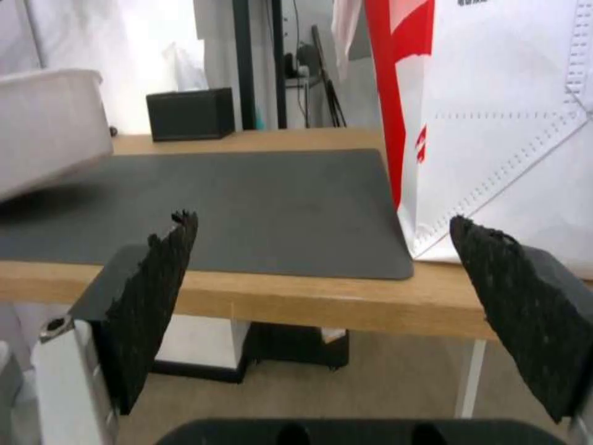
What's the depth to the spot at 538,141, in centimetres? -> 20.9 centimetres
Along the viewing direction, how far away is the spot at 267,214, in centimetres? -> 38.2 centimetres
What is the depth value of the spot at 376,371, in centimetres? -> 123.7 centimetres
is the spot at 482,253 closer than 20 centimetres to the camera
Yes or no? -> yes
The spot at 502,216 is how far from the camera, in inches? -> 9.0 inches
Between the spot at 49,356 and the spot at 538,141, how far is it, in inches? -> 10.8 inches
